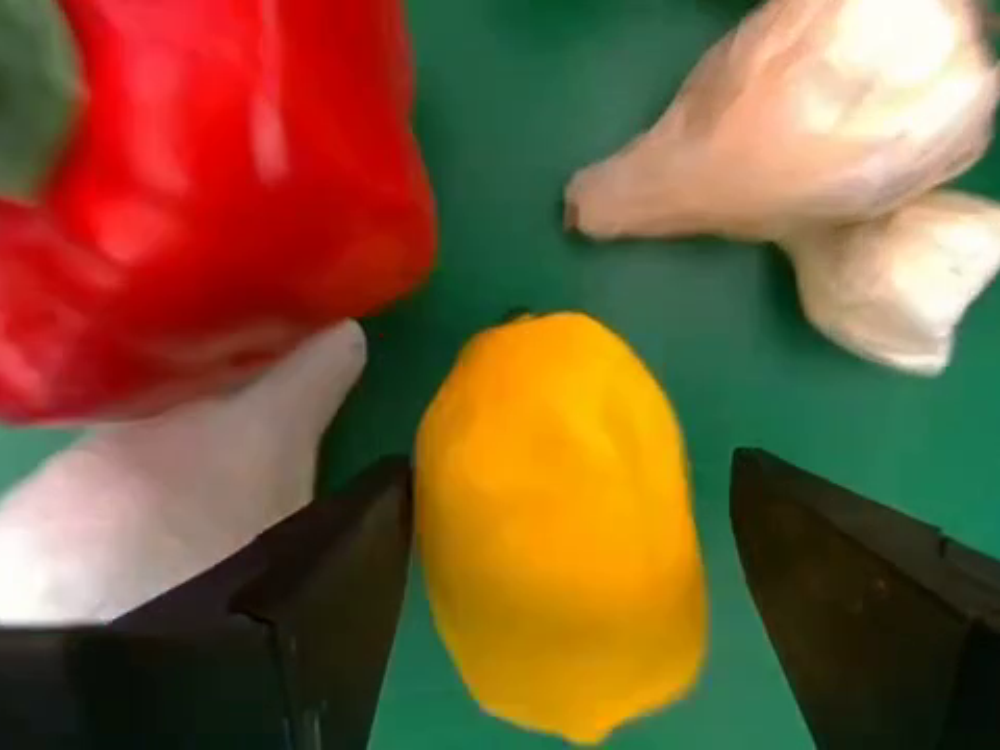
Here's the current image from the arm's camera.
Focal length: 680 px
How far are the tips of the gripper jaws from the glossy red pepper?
0.066 metres
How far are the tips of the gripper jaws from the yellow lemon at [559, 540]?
0.017 metres
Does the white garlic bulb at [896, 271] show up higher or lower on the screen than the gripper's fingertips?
higher
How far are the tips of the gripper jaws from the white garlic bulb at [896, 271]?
0.063 metres
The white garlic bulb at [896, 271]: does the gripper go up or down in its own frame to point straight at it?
up
